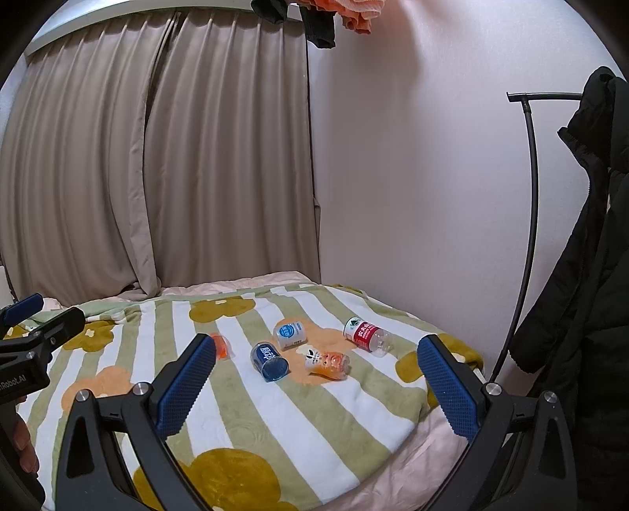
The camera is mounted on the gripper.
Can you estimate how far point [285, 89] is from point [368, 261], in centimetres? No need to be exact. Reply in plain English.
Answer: The 3D distance between point [368, 261] and point [285, 89] comes to 120 cm.
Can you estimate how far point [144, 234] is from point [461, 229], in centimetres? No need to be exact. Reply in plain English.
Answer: The 3D distance between point [461, 229] and point [144, 234] comes to 122 cm.
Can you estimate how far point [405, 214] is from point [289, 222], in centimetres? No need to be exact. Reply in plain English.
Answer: The 3D distance between point [289, 222] and point [405, 214] comes to 73 cm.
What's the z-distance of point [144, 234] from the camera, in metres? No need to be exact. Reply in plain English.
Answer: Point [144, 234] lies at roughly 0.85 m from the camera.
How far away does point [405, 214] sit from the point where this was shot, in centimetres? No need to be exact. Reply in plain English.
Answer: From where the picture was taken, point [405, 214] is about 87 cm away.
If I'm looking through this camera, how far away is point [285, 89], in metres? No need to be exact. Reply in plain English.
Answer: In this image, the depth of point [285, 89] is roughly 1.23 m.
